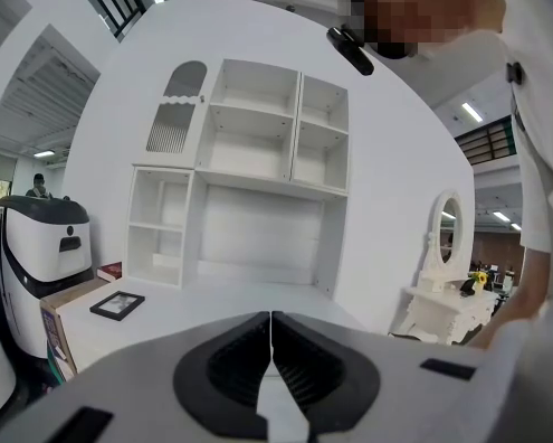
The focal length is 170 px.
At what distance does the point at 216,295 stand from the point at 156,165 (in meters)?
0.605

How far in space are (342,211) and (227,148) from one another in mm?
713

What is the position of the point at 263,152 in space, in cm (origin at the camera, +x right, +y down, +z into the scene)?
(-7.4, -39.7, 93.5)

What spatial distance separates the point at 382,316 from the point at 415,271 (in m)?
0.439

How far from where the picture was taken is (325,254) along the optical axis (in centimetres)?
90.2

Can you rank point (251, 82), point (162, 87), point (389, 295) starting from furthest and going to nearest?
1. point (389, 295)
2. point (251, 82)
3. point (162, 87)

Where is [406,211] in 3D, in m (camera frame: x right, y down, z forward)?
(0.953, -0.079, 1.082)

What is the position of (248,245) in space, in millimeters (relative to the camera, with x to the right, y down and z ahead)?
(-160, 138, 947)

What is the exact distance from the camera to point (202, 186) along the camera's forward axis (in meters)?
0.785

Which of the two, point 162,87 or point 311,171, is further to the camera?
point 311,171

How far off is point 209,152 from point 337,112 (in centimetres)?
77.7

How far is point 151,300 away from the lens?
1.536 feet

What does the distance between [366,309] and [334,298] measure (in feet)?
1.706

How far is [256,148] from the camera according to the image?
929 mm

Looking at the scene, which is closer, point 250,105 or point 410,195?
point 250,105

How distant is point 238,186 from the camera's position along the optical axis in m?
0.870

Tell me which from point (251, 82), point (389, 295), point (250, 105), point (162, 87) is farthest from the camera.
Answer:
point (389, 295)

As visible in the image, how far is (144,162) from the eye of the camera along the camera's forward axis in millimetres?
585

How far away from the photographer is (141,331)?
0.306 meters

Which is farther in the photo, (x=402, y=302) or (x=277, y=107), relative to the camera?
(x=402, y=302)

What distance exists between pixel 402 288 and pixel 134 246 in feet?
5.713

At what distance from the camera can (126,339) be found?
0.262 metres

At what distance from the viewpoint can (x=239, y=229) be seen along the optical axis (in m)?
0.944
